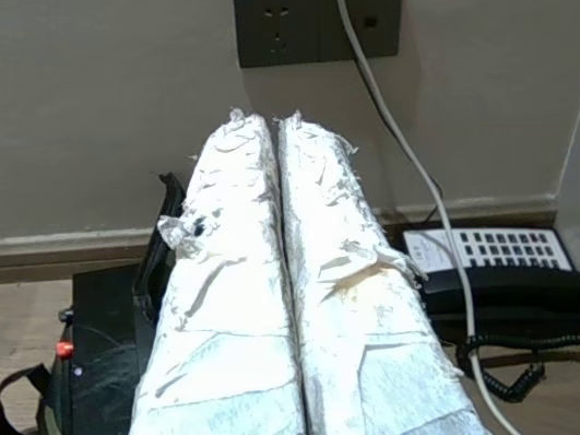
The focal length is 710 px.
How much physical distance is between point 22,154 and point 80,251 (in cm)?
17.1

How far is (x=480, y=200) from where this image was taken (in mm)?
957

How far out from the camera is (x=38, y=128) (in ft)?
2.642

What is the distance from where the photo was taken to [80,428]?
64.8 centimetres

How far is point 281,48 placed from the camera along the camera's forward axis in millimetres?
756

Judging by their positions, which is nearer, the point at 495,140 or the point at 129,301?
the point at 129,301

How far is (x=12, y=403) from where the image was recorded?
0.833m

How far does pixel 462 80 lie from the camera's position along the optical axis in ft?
2.677

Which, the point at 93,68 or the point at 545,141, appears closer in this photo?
the point at 93,68

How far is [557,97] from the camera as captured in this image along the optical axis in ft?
2.783

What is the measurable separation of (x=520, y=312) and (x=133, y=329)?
451 millimetres

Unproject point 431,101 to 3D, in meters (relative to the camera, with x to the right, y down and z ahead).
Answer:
(0.162, -0.135, 0.834)

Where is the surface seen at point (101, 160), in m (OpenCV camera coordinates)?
(-0.234, -0.070, 0.847)

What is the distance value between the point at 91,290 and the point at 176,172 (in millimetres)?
186

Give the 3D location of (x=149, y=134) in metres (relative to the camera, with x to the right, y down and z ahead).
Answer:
(-0.169, -0.098, 0.826)

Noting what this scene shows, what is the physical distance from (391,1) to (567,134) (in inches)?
12.07

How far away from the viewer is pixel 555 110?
33.91 inches

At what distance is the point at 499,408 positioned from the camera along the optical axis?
0.822 m

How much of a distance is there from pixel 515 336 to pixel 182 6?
534 mm

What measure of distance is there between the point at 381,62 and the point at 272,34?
13.0cm
